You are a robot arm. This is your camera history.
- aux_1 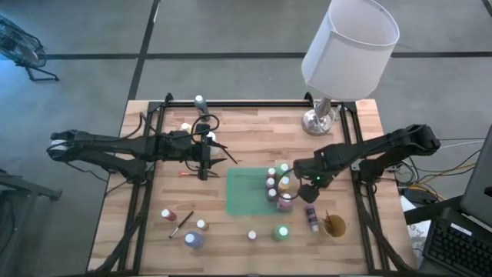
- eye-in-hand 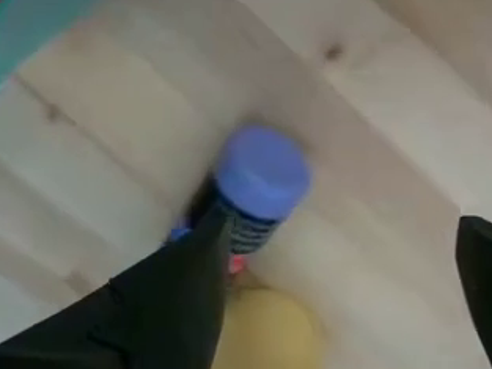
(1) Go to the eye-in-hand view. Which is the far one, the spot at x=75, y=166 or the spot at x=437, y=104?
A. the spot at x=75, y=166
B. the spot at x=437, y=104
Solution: A
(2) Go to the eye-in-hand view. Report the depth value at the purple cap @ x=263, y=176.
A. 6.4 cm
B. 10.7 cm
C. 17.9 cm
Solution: C
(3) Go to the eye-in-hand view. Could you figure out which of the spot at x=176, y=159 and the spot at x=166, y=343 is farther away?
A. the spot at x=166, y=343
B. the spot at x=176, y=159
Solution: B
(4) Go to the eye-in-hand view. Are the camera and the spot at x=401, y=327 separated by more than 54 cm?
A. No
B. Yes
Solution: A
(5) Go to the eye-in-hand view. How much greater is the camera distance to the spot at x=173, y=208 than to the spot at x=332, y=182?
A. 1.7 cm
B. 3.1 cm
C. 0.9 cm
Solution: B
